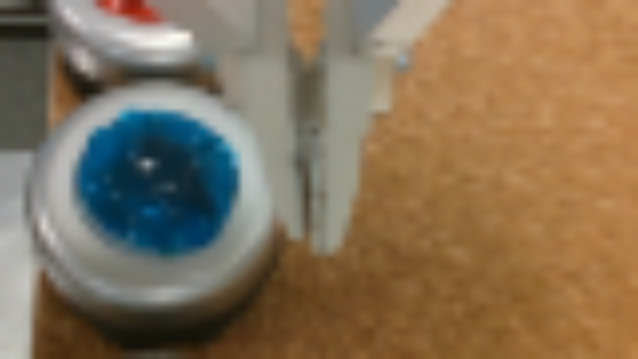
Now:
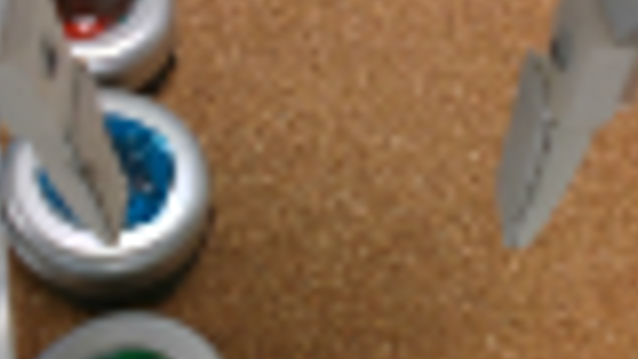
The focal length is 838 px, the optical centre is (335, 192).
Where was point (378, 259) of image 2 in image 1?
[477, 319]
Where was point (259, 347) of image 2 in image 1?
out of view
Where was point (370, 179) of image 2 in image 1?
[475, 218]
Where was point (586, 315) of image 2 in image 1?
out of view
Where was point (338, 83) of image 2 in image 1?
[449, 103]
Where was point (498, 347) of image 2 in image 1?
out of view
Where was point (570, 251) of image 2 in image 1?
out of view
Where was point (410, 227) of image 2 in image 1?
[520, 283]
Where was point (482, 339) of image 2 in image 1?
out of view
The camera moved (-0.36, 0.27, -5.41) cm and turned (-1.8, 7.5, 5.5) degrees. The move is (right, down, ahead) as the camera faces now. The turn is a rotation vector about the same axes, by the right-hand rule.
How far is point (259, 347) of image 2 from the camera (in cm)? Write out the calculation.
Match in image 1: out of view, so can't triangulate
Depth by eye ≈ 30.1 cm
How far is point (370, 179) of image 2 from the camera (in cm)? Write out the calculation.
Match in image 1: (475, 218)
Lens distortion: small
With the camera's turn undone = (475, 218) rotated by (1.8, -7.5, -5.5) degrees = (365, 183)
Shift in x = 365 − 370 = -5 px, too small to triangulate
Depth by eye ≈ 33.7 cm
